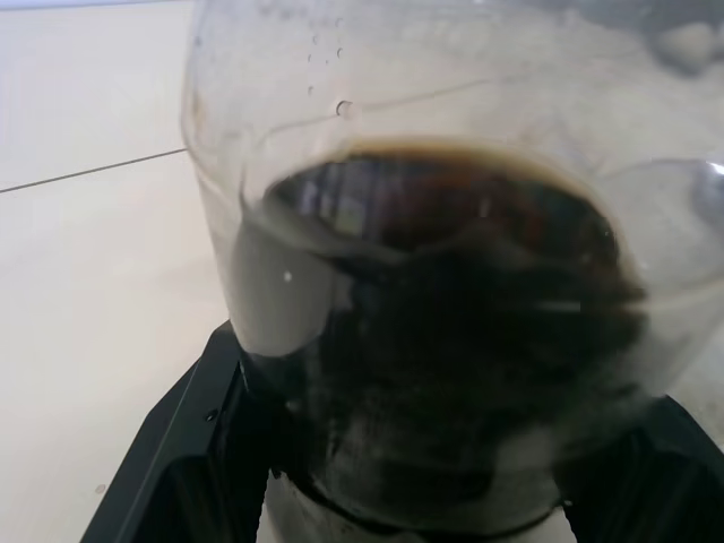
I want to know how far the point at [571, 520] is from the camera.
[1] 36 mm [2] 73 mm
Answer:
2
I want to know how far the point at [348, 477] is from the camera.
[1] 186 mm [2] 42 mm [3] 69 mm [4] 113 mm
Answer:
3
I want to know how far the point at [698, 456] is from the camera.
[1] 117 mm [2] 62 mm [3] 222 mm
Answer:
2
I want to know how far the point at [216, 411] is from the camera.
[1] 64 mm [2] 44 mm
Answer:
1
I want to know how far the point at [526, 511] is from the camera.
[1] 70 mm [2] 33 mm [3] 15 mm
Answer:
1
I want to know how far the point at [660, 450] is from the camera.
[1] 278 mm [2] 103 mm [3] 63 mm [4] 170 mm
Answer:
3
